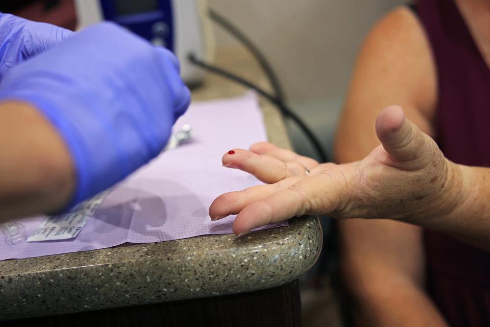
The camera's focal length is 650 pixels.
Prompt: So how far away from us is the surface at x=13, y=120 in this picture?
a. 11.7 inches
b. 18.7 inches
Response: a

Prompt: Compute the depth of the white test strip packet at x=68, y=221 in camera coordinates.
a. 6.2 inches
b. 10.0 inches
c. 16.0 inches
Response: c

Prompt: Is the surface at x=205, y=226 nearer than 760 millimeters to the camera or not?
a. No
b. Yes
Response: b

